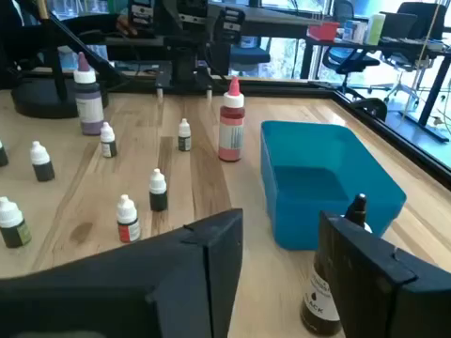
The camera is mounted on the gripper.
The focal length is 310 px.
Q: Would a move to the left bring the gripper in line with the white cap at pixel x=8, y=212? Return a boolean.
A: true
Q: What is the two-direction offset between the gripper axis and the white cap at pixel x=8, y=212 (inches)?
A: left 9 inches and down 3 inches
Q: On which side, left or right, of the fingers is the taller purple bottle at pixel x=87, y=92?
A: left
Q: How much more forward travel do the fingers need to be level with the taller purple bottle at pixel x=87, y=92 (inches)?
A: 14 inches
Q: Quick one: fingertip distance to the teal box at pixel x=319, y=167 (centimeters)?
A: 36 centimeters
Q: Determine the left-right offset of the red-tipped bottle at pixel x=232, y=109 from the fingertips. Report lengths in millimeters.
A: left 42 millimeters
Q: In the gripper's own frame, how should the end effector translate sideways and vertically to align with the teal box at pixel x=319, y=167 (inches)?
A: right 3 inches and down 4 inches
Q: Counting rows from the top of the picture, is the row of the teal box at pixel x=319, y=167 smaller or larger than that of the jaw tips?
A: smaller
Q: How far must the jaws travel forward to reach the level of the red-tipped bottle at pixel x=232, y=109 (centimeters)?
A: 31 centimeters
